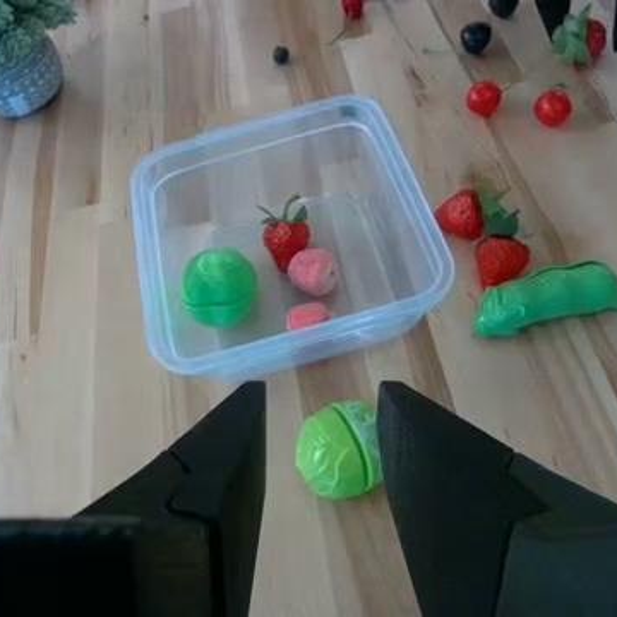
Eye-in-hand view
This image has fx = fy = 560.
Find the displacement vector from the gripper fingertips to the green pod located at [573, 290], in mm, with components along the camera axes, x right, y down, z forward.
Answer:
(159, -33, 212)
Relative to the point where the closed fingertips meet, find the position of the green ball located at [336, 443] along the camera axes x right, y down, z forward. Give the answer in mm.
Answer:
(18, 49, 182)
